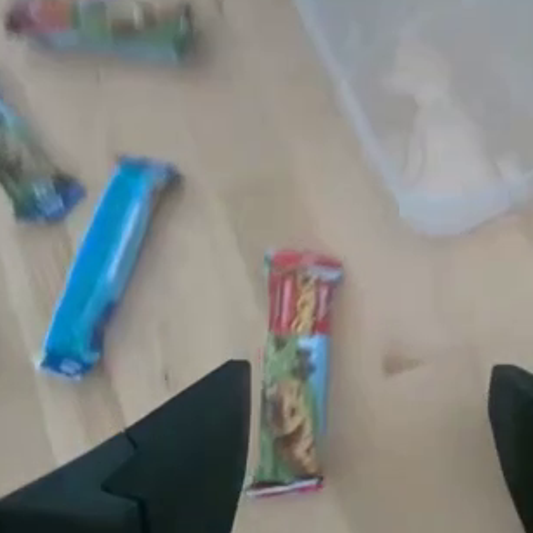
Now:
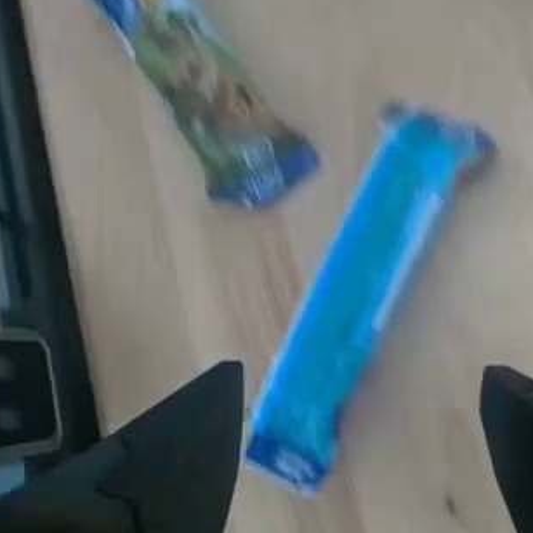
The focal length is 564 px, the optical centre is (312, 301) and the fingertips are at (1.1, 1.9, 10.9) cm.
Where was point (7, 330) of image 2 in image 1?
out of view
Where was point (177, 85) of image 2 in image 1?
out of view
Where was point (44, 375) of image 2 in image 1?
out of view
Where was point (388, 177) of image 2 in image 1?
[115, 195]
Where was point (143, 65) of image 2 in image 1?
out of view
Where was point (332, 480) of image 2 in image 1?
[93, 370]
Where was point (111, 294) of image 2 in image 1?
out of view
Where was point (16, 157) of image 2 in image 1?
out of view
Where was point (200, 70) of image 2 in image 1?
[5, 143]
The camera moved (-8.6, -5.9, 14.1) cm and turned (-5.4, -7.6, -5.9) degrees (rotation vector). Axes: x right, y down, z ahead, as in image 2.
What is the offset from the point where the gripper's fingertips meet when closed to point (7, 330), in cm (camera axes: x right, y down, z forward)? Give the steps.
In image 1: out of view, so can't triangulate
Estimated depth ~ 20.5 cm
Right of the camera = (x - centre x) * depth / focal length = (7 - 312) * 20.5 / 564 = -11.1 cm
Down from the camera = (y - centre y) * depth / focal length = (330 - 301) * 20.5 / 564 = 1.1 cm
From the fingertips = (right, down, depth) - fingertips = (-11.1, 1.1, 20.5) - (1.1, 1.9, 10.9) = (-12.2, -0.8, 9.6) cm
Between the fingers? no
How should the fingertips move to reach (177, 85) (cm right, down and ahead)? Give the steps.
In image 1: out of view, so can't triangulate
Estimated depth ~ 20.7 cm
Right of the camera = (x - centre x) * depth / focal length = (177 - 312) * 20.7 / 564 = -5.0 cm
Down from the camera = (y - centre y) * depth / focal length = (85 - 301) * 20.7 / 564 = -7.9 cm
From the fingertips = (right, down, depth) - fingertips = (-5.0, -7.9, 20.7) - (1.1, 1.9, 10.9) = (-6.1, -9.8, 9.8) cm
Between the fingers? no
